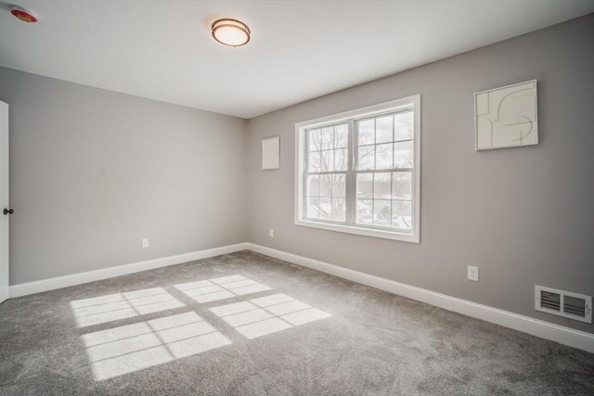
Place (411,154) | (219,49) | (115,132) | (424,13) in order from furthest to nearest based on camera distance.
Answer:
(115,132) → (411,154) → (219,49) → (424,13)

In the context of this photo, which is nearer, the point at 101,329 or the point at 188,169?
the point at 101,329

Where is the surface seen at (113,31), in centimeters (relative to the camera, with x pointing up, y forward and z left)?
(143, 230, 157)

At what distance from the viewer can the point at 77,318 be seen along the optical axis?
2516mm

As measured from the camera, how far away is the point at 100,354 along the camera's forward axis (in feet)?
6.48

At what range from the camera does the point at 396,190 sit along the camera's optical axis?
127 inches

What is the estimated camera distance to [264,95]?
12.7 feet

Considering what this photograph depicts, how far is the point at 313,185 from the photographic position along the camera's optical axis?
4285mm

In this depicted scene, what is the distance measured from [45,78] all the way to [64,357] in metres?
3.17

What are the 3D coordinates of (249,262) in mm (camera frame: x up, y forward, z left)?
(-1064, 4387, 783)

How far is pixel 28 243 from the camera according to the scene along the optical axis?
3107 millimetres

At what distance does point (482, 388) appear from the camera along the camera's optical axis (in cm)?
164

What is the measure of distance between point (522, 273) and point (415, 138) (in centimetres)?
159

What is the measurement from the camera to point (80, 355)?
1956 mm

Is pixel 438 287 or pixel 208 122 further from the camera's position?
pixel 208 122

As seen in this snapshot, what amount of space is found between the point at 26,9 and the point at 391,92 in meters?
3.35

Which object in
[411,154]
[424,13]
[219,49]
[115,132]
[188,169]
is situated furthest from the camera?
[188,169]

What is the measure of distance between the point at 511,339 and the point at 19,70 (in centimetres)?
561

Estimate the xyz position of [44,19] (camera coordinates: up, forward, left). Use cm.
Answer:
(142, 213, 201)

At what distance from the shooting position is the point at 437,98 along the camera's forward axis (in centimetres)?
280

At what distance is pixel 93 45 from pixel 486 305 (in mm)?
4421

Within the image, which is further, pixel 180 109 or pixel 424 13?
pixel 180 109

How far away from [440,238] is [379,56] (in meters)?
1.98
